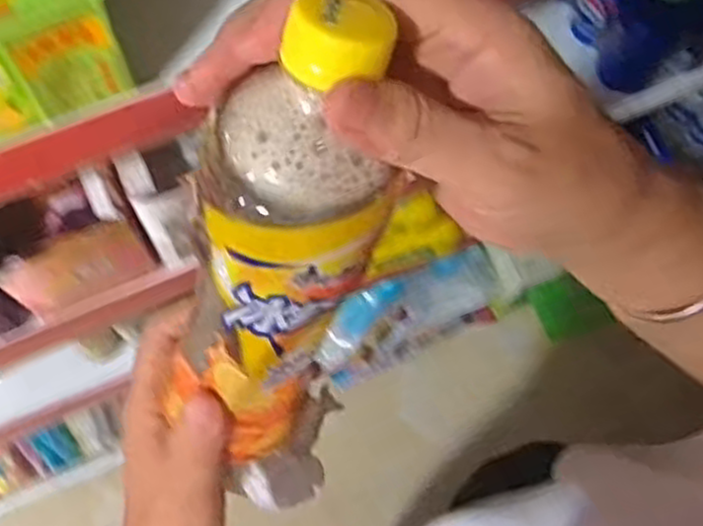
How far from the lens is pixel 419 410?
138.6cm

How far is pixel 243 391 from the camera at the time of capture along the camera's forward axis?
0.305 meters

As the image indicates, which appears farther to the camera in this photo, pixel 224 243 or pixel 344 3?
pixel 224 243

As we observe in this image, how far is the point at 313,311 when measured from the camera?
10.19 inches

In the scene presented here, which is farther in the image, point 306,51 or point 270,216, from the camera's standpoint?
point 270,216

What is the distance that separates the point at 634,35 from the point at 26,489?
1.036m

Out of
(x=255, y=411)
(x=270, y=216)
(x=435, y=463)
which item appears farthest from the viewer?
(x=435, y=463)

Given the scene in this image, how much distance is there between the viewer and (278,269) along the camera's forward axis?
241 mm

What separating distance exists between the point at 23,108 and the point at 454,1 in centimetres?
35.5

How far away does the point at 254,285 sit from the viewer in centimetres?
24.7

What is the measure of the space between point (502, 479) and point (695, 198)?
66.7cm

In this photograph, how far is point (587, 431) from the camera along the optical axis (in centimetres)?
131.9

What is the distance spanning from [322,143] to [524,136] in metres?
0.057

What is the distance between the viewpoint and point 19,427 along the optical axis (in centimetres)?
112.7

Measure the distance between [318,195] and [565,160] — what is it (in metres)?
0.072

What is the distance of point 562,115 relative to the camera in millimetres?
226

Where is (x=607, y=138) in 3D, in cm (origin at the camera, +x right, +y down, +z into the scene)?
(7.5, -3.7, 23.5)

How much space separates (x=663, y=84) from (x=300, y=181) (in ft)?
2.526

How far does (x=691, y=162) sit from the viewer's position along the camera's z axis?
60.87 inches

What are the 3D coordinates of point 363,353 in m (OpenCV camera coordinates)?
(0.019, 0.152, 1.311)

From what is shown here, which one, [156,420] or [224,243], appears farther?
[156,420]

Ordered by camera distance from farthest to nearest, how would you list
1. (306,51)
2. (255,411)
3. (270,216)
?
(255,411), (270,216), (306,51)

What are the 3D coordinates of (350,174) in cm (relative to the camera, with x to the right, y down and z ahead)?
(-0.1, -2.6, 22.2)
